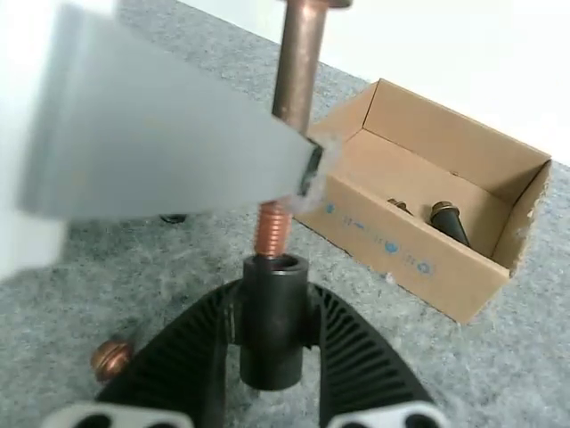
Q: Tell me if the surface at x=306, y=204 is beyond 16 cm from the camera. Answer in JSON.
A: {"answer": false}
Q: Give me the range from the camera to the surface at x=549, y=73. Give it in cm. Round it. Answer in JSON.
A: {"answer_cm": 36}
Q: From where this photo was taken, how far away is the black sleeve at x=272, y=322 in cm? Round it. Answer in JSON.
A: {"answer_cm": 11}
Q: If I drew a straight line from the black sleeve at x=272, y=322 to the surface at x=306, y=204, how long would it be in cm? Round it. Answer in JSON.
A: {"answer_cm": 3}
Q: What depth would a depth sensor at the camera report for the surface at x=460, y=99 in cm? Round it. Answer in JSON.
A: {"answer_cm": 42}
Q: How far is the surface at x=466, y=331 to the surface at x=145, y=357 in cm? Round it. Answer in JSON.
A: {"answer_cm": 20}
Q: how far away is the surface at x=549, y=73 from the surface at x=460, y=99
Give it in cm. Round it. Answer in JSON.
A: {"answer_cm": 8}
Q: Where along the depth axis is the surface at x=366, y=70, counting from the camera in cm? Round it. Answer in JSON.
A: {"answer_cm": 45}
